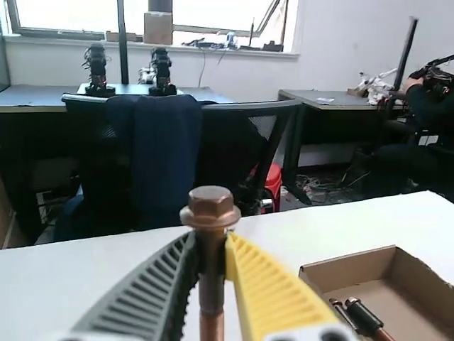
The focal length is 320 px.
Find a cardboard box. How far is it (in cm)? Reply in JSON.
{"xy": [158, 23], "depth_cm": 192.3}
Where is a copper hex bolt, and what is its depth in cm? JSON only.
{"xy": [210, 212], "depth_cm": 11.7}
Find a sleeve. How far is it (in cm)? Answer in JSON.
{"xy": [433, 114], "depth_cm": 158.1}
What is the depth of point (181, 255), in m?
0.110
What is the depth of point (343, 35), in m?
2.310
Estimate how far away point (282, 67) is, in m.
2.298
